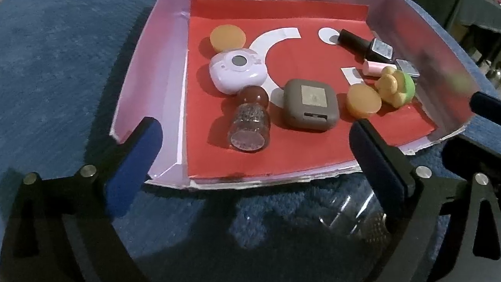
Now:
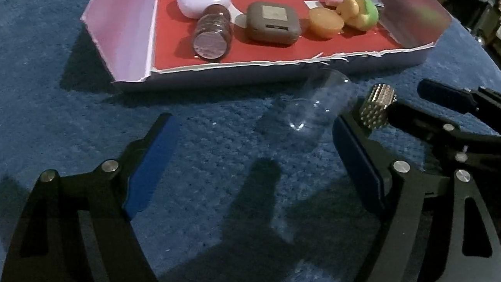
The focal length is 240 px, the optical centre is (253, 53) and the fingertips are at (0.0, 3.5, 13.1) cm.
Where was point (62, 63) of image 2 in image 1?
[83, 131]
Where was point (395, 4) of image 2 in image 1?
[430, 69]
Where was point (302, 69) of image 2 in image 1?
[339, 177]
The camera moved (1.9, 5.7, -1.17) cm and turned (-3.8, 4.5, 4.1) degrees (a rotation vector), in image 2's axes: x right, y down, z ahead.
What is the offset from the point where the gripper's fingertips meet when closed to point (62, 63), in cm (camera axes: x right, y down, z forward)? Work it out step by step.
Same point in image 1: (83, 131)
Lens distortion: too large to triangulate
Estimated depth ≈ 16.0 cm
Right of the camera ≈ -16.8 cm
Down from the camera ≈ 0.9 cm
From the fingertips = (right, down, depth) - fingertips = (-16.8, 0.9, 16.0) - (0.0, 3.5, 13.1) = (-16.8, -2.6, 2.9) cm
Between the fingers? no
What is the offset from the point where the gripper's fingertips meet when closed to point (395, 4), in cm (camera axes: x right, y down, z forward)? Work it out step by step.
Same point in image 1: (430, 69)
Lens distortion: too large to triangulate
Estimated depth ≈ 27.0 cm
Right of the camera ≈ 18.6 cm
Down from the camera ≈ -6.5 cm
From the fingertips = (right, down, depth) - fingertips = (18.6, -6.5, 27.0) - (0.0, 3.5, 13.1) = (18.6, -10.0, 13.9) cm
Between the fingers? no
